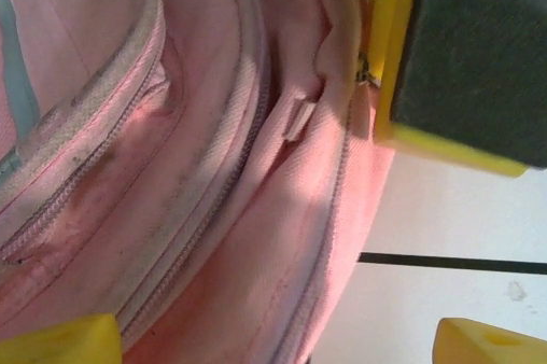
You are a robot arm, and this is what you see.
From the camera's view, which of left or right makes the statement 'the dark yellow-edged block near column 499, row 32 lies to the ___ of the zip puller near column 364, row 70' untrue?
left

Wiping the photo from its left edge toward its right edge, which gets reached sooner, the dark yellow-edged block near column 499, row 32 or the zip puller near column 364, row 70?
the zip puller

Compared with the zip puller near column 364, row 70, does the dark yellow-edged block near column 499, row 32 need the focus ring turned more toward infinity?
no

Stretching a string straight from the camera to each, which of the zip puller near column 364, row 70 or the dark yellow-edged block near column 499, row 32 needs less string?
the dark yellow-edged block

